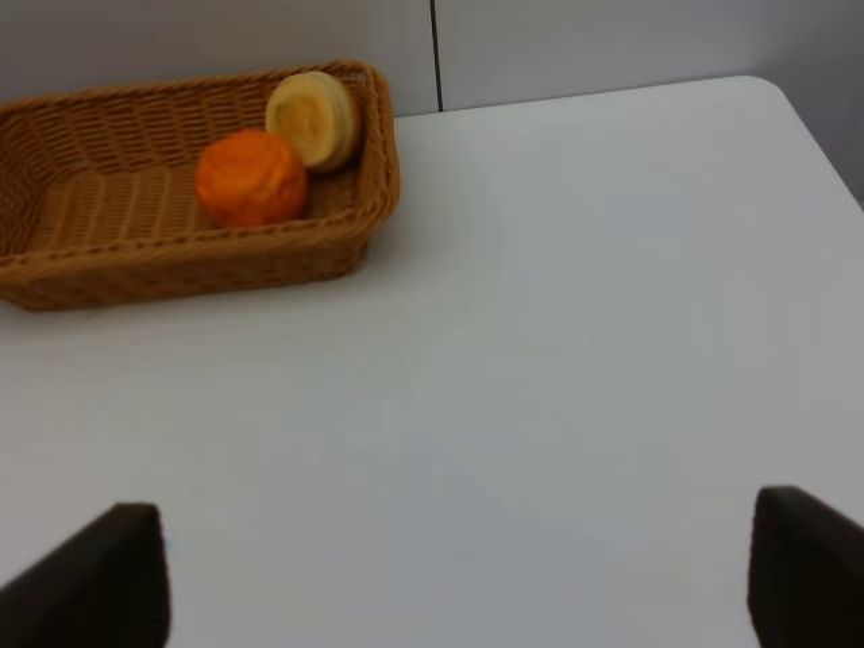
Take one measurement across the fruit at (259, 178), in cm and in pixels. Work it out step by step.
True span ≈ 7.3 cm
Endpoints: (195, 178), (307, 178)
Span in pixels = 307 − 195 = 112 px
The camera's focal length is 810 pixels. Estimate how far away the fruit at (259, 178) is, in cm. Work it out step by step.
Distance = focal length × true span / span in pixels = 810 × 7.3 / 112 = 52.8 cm
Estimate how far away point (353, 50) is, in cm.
63.0
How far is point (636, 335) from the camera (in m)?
0.49
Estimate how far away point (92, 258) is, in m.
0.48
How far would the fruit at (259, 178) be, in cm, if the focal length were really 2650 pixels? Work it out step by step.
Distance = focal length × true span / span in pixels = 2650 × 7.3 / 112 = 172.7 cm
